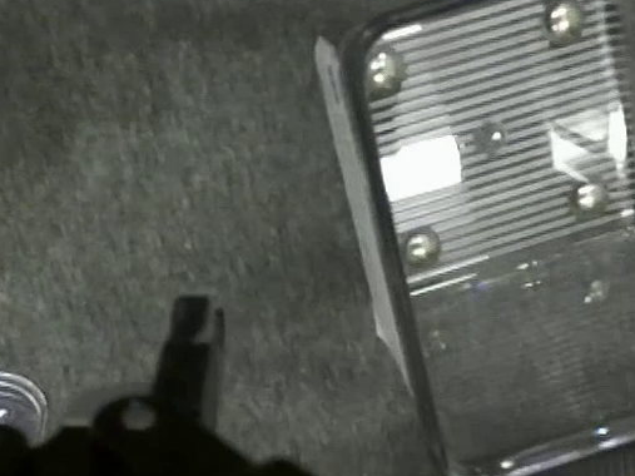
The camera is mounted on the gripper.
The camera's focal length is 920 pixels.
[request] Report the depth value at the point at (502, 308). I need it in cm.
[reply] 27.6 cm.
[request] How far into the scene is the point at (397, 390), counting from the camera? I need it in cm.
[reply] 27.9 cm.
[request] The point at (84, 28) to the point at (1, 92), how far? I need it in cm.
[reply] 2.6 cm.
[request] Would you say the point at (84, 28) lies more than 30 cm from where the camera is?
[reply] No.
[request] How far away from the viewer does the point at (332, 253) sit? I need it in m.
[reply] 0.261 m.
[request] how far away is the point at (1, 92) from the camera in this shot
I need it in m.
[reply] 0.230 m.
